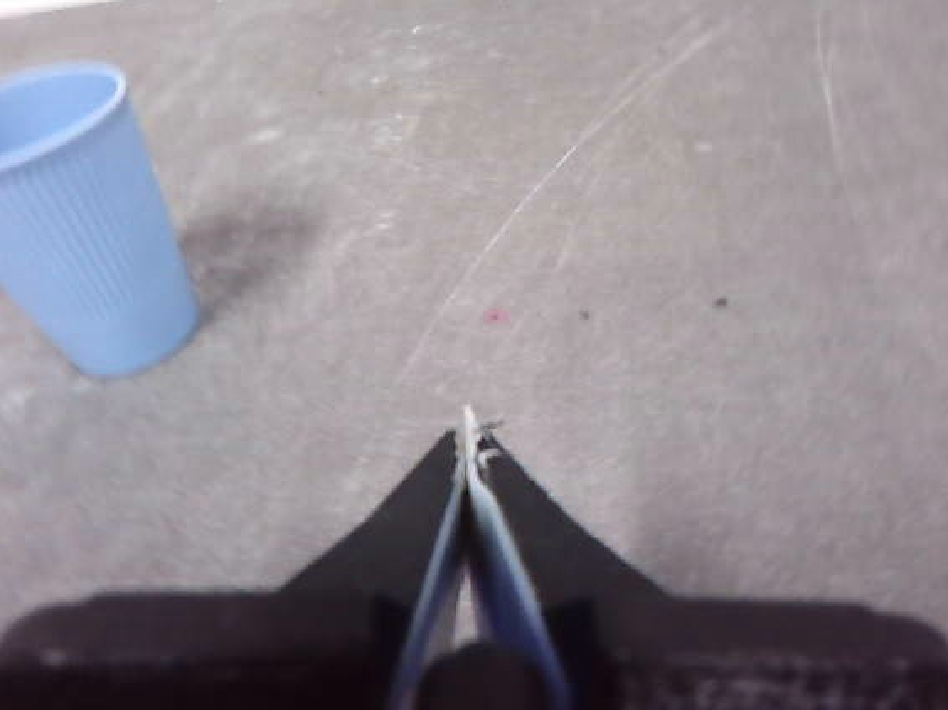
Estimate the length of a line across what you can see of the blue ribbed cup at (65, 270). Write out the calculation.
Actual size ≈ 12.4 cm
Opposite edges: (4, 80), (99, 374)
Size in pixels = sqrt((99 - 4)^2 + (374 - 80)^2) = 309 px
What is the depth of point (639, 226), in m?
0.342
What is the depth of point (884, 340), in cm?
26.9
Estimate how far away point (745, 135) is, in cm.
38.5
